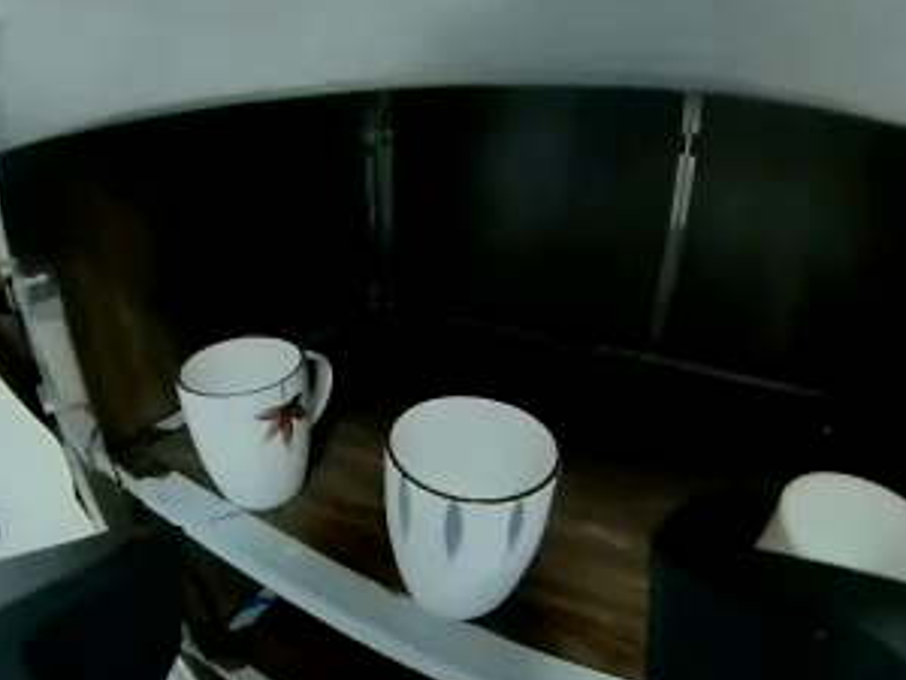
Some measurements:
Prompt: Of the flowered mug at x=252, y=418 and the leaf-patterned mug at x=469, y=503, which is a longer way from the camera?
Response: The flowered mug lies farther out.

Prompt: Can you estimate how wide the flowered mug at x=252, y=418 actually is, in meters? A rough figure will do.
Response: About 0.08m across.

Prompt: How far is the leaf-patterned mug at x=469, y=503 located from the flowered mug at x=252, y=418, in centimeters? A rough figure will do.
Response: It comes to 13cm.

